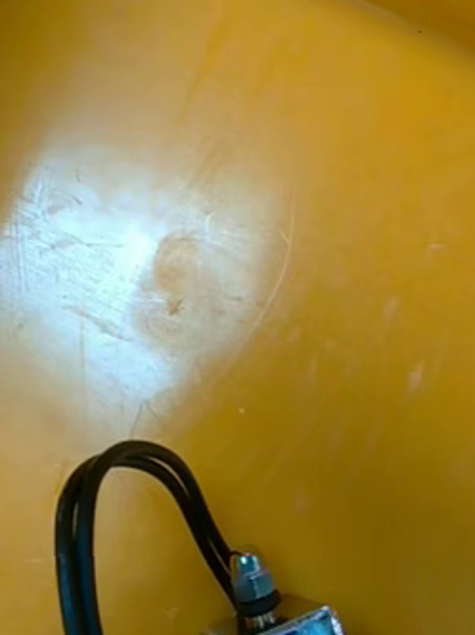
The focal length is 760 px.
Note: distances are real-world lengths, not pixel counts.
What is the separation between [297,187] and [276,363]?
0.027m

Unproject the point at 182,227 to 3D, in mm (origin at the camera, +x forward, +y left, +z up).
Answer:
(115, 8, 13)

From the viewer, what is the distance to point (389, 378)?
112mm

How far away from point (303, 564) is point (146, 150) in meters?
0.066

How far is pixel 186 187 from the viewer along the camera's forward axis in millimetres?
116

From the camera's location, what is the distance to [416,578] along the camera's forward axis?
108mm

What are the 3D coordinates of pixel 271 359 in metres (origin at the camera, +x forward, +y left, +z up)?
(0.112, -0.005, -0.006)

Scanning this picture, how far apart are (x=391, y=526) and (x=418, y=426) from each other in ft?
0.050

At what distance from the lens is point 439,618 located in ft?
0.353

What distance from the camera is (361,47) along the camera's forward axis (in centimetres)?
11.8

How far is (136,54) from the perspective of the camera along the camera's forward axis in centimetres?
11.8

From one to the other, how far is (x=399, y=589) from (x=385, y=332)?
0.124 feet

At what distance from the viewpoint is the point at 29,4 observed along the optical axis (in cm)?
11.9

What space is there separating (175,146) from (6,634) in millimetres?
76

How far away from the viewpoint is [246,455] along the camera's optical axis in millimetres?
110

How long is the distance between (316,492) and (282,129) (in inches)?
2.17

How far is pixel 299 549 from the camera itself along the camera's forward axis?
10.9cm

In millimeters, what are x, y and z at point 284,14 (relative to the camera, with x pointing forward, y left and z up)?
(119, -7, 47)
